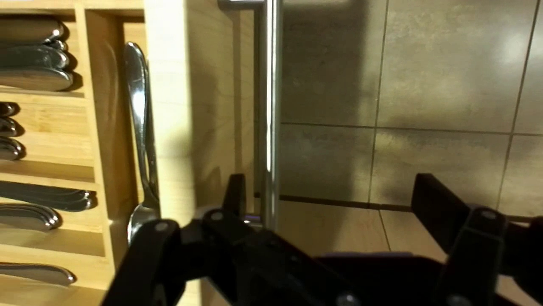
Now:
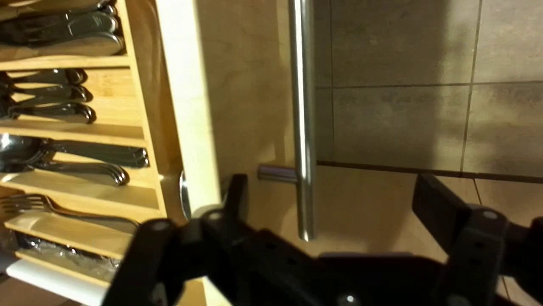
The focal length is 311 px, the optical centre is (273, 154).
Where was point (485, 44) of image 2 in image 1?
[385, 96]
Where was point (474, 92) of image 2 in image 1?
[378, 134]
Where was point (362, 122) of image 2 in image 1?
[285, 156]
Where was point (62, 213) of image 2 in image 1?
out of view
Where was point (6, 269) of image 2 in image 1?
out of view
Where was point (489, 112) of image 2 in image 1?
[389, 152]
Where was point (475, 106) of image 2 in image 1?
[379, 146]
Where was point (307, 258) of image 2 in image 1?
on the gripper
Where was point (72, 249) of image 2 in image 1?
out of view
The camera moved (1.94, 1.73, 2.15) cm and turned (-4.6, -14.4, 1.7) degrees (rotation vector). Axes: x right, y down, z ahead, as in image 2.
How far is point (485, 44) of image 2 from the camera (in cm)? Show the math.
Match in image 1: (385, 96)
Lens distortion: small
Without the rotation = (385, 96) rotated by (4.6, 14.4, -1.7) degrees = (485, 54)
Shift in y = 54 - 44 = 10 px
Pixels from centre = 54 - 154 = -100 px
Depth = (focal length · move down - pixels from centre · move ahead) / shift = (311 · 1.73 - (-100) · 2.15) / 10 = (538.03 - (-215)) / 10 = 753.03 / 10 = 75.3 cm
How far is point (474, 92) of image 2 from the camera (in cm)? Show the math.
Match in image 1: (378, 134)
Lens distortion: small
Without the rotation = (378, 134) rotated by (4.6, 14.4, -1.7) degrees = (476, 99)
Shift in y = 99 - 92 = 7 px, too small to triangulate
Depth by eye ≈ 78.7 cm
